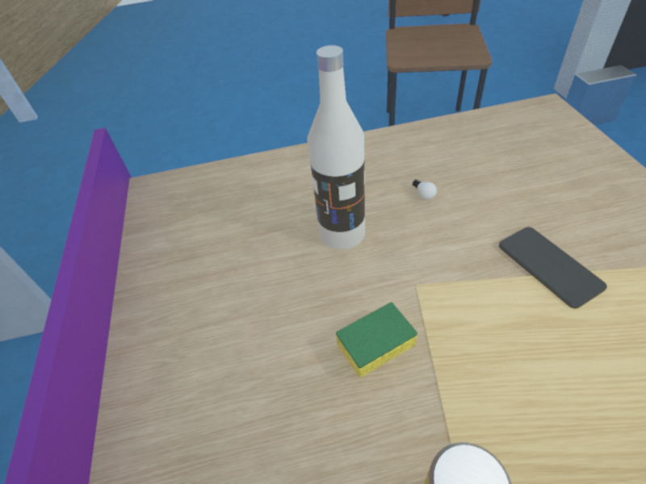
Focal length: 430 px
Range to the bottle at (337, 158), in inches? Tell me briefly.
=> Depth: 21.9 inches.
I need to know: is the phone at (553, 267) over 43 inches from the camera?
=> No
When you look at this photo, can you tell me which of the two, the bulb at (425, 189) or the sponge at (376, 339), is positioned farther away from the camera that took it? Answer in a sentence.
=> I'd go with the bulb.
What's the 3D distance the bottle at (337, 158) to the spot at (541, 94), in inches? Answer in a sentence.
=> The distance is about 92.6 inches.
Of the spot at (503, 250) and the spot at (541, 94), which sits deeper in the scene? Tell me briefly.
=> The spot at (541, 94).
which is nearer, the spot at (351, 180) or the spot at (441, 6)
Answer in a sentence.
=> Pretty sure it's the spot at (351, 180).
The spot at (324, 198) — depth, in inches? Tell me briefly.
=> Close to 24.2 inches.
